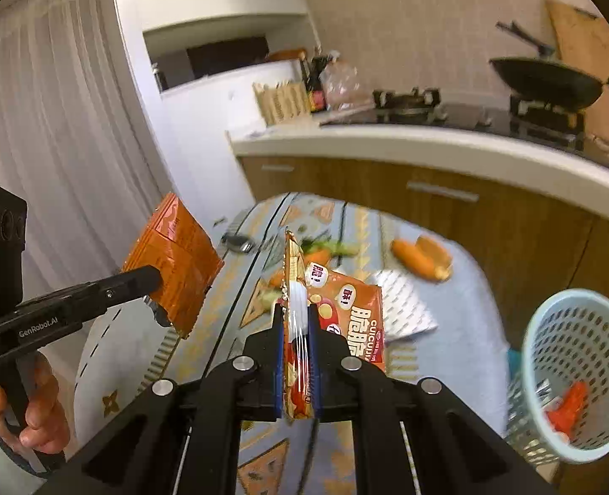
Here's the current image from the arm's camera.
Query: Where along the depth axis is the point at column 217, row 105, counting from the camera? (in centimetres)
Result: 73.9
Query: Please compute the straight-line distance between the spot at column 402, row 305 and the kitchen counter at column 423, row 150. (in centimetres)
Result: 29.1
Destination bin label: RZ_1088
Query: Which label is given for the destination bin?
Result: RZ_1088
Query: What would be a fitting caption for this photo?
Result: Hand-held grippers grasp colourful packets over a cloth-covered table in a kitchen.
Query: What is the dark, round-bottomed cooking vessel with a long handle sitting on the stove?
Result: Wok
Query: Tell me how far into the scene the spot at column 423, row 257 sits, measured from the camera. (in centimetres)
Result: 28.7
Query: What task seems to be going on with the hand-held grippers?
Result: Picking up snack packets
